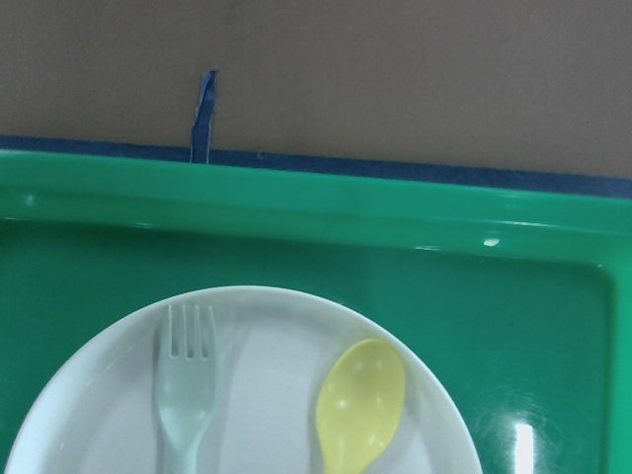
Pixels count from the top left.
**What depth does the camera see point [489, 379] at?
A: 298 mm B: 206 mm C: 142 mm**
B: 206 mm

**Camera distance of point [467, 204]?
A: 175 mm B: 117 mm**
A: 175 mm

**Which object has the greater depth, point [504, 413] or point [35, 173]?
A: point [35, 173] B: point [504, 413]**
B: point [504, 413]

**is point [24, 353] closer than 400 mm to the camera
A: Yes B: No**
A: Yes

**Distance from point [35, 173] to point [24, 353]?
A: 82 mm B: 10 mm C: 21 mm D: 41 mm**
A: 82 mm

**What's the straight distance from point [489, 379] over to point [504, 413]?
A: 57 mm B: 31 mm C: 107 mm D: 16 mm**
D: 16 mm

